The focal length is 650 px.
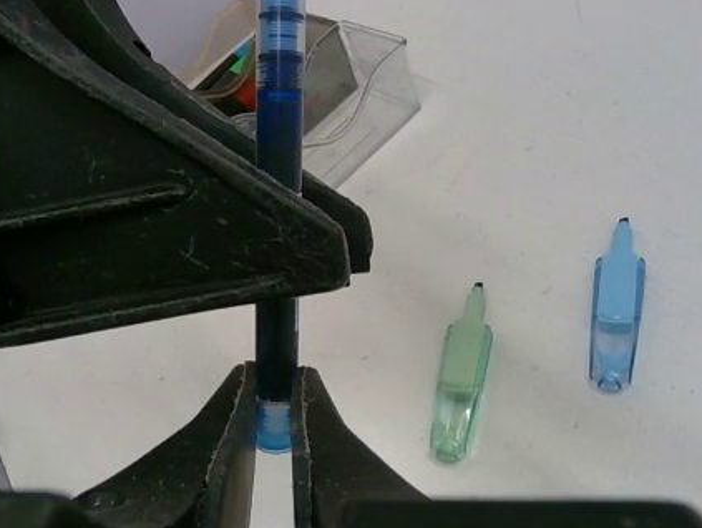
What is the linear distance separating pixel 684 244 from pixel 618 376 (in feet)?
0.327

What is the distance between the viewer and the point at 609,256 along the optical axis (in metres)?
0.387

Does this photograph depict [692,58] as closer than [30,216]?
No

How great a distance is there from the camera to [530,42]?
0.558m

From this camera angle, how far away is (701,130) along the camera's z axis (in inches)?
17.29

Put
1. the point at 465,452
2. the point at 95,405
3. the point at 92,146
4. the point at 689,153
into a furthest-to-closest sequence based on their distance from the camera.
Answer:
the point at 95,405
the point at 689,153
the point at 465,452
the point at 92,146

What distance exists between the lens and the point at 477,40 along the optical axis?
58.5cm

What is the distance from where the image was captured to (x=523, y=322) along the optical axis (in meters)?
0.393

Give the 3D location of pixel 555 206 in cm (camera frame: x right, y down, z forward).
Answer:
(13.3, -3.7, 43.9)

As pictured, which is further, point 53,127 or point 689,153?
point 689,153

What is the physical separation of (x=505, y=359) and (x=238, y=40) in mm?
457

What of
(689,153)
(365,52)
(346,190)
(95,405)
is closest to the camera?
(689,153)

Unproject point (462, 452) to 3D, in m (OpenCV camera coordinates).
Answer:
(0.060, 0.102, 0.349)

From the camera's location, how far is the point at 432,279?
0.436 m

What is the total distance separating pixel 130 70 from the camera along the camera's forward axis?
0.152 meters

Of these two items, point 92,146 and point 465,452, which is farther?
point 465,452

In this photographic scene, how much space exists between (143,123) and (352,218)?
0.052m

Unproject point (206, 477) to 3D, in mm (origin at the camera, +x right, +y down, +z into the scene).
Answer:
(-19, 28, 83)

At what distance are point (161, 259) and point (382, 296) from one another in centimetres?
32.1

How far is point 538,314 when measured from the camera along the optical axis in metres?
0.393

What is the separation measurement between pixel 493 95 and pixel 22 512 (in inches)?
21.05

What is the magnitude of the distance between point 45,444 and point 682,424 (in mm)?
417

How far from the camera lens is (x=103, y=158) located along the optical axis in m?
0.125
